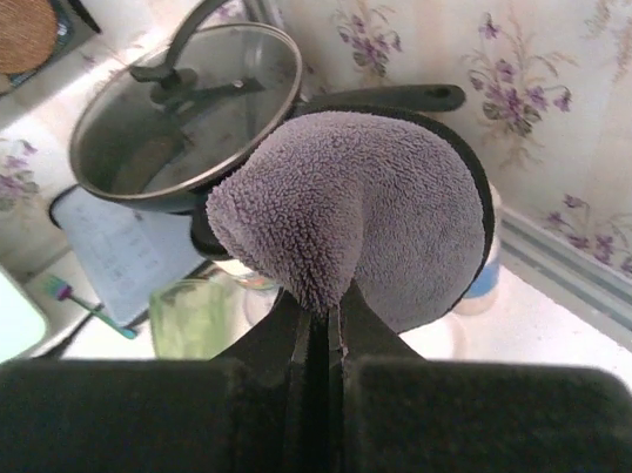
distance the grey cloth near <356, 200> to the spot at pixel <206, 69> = 0.586 m
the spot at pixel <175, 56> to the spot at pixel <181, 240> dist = 0.211 m
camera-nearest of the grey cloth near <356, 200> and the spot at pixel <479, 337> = the grey cloth near <356, 200>
